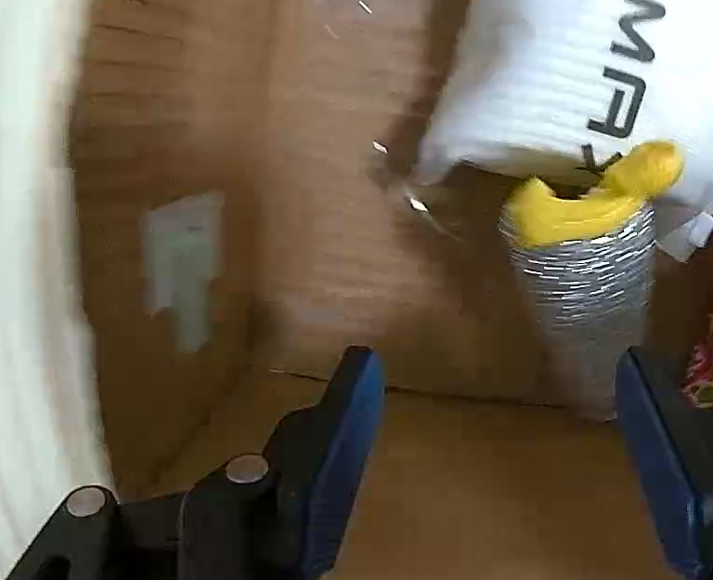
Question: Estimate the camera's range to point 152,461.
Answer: 163 mm.

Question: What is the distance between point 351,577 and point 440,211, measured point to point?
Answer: 127 mm.

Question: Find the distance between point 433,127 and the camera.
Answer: 156 mm.

